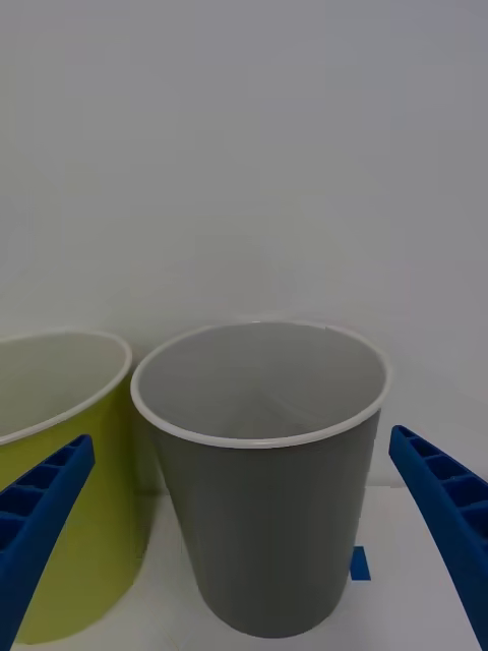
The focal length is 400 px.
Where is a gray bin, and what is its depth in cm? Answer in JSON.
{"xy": [259, 458], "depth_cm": 24.2}
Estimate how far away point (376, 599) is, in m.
0.37
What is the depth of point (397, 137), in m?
0.35
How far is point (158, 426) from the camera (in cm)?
26.2
